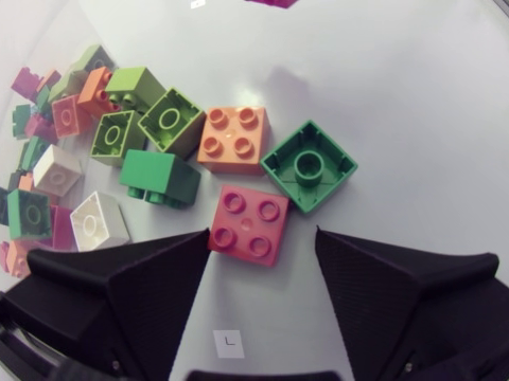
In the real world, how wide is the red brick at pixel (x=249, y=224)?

3.2 cm

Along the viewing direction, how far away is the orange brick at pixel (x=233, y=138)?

11.8 cm

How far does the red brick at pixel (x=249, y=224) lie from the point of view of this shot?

10.4 cm

